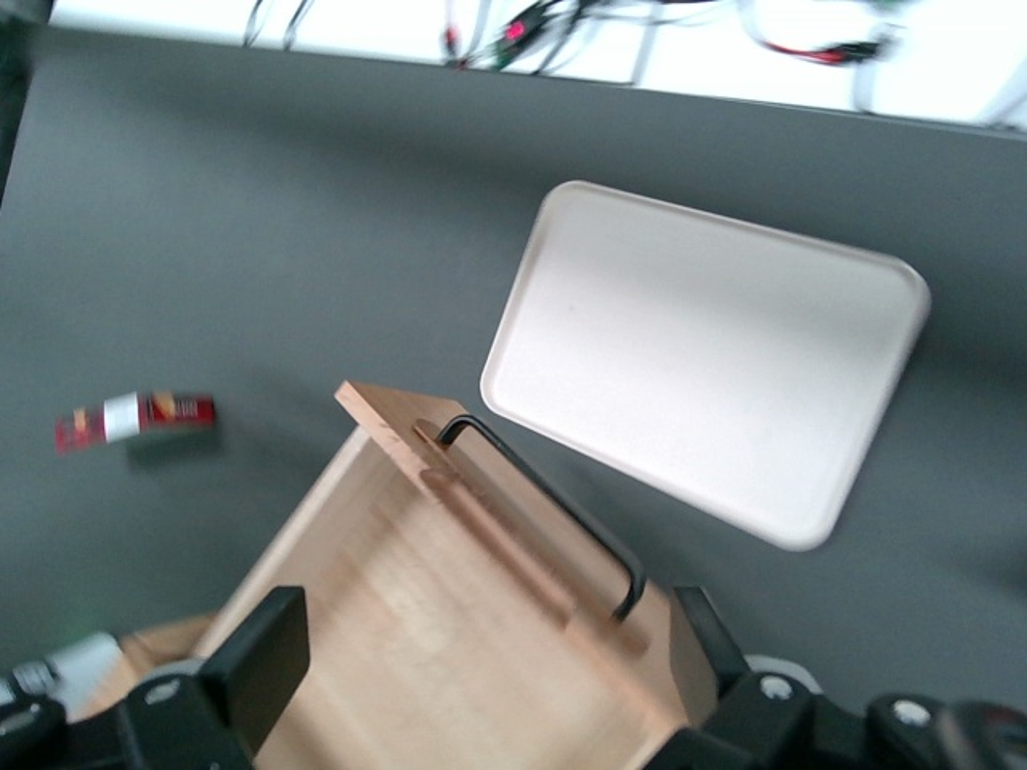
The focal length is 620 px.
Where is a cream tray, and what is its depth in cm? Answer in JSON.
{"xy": [706, 355], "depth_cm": 60.5}
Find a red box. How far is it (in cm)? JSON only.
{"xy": [137, 417], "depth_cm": 76.1}
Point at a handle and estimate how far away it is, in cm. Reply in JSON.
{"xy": [557, 496], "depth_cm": 42.4}
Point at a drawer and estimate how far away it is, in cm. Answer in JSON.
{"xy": [419, 610], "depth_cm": 48.4}
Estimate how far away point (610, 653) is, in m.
0.331
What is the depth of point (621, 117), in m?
0.656
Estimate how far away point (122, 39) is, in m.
1.028
